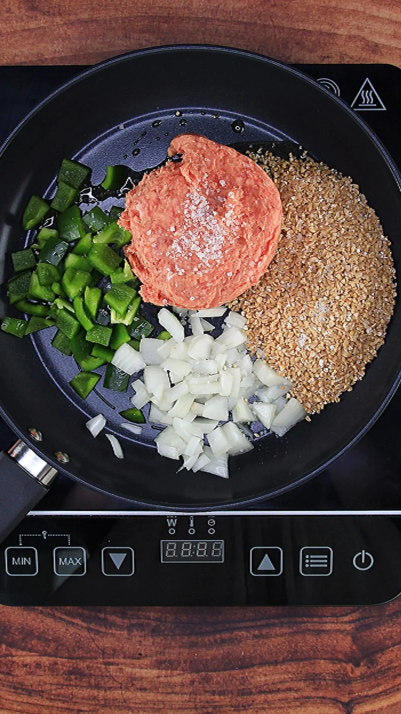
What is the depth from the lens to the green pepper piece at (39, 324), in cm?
53.5
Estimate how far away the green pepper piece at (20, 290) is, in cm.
53.0
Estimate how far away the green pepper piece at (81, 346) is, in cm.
53.6
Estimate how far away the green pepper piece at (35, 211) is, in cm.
53.3
